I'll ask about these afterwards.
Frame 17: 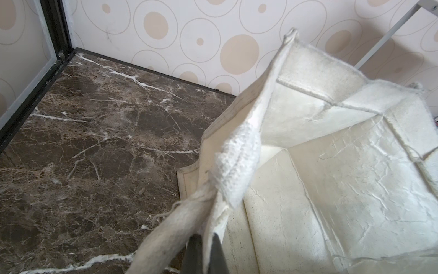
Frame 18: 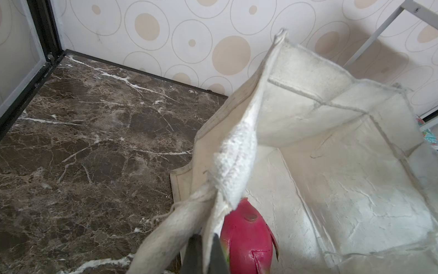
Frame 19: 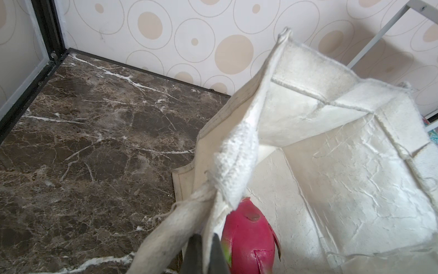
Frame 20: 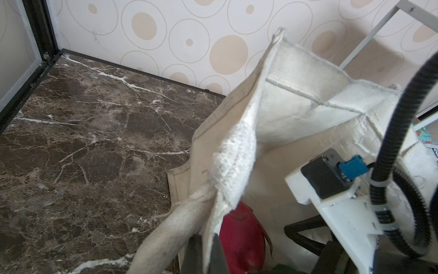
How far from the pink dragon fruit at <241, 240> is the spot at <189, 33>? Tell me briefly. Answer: Just about 436 mm.
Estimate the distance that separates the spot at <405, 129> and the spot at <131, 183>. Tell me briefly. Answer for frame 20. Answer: About 333 mm, straight-line.
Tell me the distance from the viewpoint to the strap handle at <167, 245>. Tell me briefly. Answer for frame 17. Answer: 76 mm.
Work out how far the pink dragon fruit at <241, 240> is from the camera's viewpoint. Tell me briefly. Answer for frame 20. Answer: 258 mm from the camera.
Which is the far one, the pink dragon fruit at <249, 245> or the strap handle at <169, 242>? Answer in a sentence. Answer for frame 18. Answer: The pink dragon fruit is farther.
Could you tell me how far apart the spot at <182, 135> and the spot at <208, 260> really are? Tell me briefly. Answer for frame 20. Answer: ~360 mm
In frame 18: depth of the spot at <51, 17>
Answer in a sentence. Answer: It's roughly 380 mm from the lens.
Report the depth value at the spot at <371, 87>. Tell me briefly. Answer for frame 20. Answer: Depth: 168 mm.
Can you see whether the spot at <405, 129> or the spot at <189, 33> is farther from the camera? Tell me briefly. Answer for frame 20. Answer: Farther: the spot at <189, 33>
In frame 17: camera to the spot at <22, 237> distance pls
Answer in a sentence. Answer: Its depth is about 216 mm.
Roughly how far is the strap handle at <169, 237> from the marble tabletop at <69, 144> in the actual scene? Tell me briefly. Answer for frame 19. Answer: Roughly 330 mm.
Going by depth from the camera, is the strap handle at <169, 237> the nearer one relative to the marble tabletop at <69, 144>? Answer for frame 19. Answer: Yes
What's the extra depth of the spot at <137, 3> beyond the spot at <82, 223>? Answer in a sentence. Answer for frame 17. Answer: It's 152 mm deeper.
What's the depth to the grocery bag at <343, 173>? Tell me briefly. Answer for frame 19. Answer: About 246 mm.
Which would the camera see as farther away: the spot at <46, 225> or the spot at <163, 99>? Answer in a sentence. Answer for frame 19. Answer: My answer is the spot at <163, 99>.
